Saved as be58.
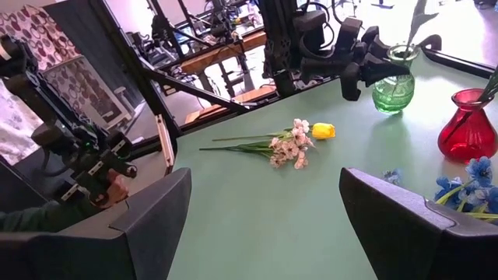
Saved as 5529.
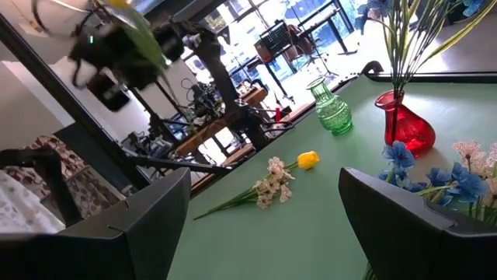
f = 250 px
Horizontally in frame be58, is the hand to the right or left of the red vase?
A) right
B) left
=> B)
